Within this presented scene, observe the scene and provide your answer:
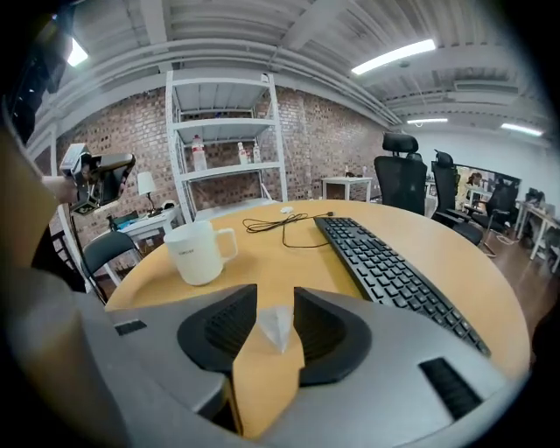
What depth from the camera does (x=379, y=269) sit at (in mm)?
173

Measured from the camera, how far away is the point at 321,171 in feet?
7.106

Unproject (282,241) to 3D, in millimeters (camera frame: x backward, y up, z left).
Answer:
(-334, -46, -7)

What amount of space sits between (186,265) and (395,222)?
1.812 ft

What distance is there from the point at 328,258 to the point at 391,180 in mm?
1000

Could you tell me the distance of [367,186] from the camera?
2110mm

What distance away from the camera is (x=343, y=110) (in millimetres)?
2006

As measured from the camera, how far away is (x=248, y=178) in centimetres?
167.7

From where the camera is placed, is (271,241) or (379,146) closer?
(271,241)

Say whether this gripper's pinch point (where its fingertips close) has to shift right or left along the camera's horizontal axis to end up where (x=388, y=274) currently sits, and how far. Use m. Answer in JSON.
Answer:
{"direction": "right", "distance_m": 0.167}

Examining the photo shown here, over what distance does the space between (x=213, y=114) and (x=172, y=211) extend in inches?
49.45

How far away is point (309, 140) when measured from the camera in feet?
6.232

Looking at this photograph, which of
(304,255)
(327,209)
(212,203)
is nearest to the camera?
(304,255)

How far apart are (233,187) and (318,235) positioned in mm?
1544

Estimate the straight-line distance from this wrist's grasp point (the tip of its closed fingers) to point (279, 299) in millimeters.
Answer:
88

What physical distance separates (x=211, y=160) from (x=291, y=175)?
114.6cm

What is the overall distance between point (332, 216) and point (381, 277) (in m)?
0.329

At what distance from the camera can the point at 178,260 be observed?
18.1cm

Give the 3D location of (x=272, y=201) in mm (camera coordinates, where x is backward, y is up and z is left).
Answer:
(-1456, 238, 74)

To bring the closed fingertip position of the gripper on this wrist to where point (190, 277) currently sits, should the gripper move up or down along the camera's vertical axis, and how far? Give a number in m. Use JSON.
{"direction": "down", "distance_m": 0.043}

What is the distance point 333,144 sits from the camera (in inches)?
83.80

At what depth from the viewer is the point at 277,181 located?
1.873 m

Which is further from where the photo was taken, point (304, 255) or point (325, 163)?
point (325, 163)

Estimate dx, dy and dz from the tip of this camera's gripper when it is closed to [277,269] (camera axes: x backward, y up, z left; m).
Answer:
(-0.130, -0.032, -0.004)

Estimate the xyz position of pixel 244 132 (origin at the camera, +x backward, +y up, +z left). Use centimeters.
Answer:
(-122.3, 96.1, 36.7)

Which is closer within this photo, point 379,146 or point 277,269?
point 277,269

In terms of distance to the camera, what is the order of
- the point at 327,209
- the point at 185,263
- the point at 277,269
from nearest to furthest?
the point at 185,263
the point at 277,269
the point at 327,209
